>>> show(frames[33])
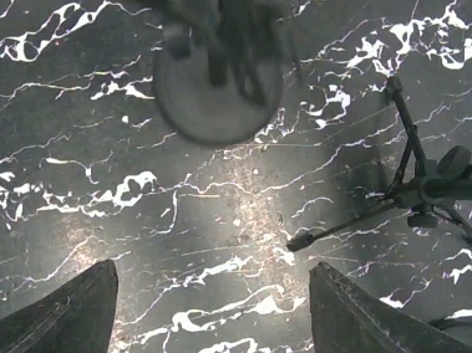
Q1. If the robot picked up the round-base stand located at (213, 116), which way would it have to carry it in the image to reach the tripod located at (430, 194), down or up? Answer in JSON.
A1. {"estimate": "down"}

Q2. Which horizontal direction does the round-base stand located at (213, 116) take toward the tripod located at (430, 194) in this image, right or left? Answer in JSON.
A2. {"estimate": "right"}

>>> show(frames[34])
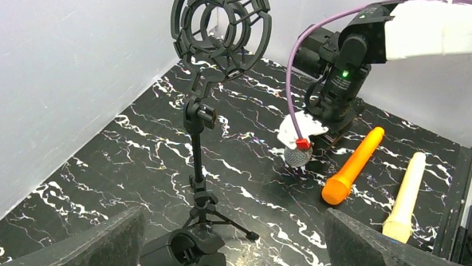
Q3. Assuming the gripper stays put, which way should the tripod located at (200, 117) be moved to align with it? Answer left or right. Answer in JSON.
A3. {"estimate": "right"}

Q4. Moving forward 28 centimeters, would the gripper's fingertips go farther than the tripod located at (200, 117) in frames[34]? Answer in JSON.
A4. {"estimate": true}

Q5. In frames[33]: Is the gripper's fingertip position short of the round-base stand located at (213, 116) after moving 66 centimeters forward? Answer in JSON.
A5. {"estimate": false}

